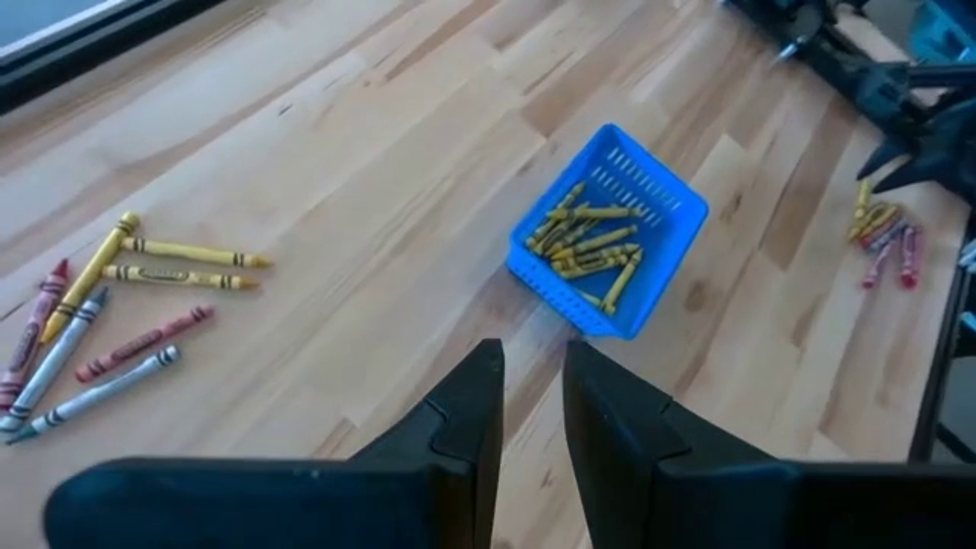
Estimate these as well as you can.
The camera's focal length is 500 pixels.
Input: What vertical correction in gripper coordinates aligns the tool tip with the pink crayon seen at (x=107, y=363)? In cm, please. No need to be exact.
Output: The TCP, moving up or down in the gripper's frame to center on the pink crayon seen at (x=107, y=363), needs to go 9 cm down.
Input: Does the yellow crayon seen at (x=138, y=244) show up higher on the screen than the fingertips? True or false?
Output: True.
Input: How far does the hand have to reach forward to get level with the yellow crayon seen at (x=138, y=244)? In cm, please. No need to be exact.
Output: About 21 cm, forward only.
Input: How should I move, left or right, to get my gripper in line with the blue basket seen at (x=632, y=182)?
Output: I'm going with right.
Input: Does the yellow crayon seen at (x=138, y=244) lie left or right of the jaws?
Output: Hmm, left.
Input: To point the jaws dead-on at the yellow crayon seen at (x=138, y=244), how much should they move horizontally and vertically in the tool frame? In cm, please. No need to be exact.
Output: It's 24 cm left and 3 cm down in the gripper's frame.
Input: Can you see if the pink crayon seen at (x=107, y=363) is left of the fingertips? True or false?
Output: true
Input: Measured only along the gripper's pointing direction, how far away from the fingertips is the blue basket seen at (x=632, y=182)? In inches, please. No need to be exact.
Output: That'd be 13 in.
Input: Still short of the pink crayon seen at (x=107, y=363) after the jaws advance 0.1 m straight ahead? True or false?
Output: true
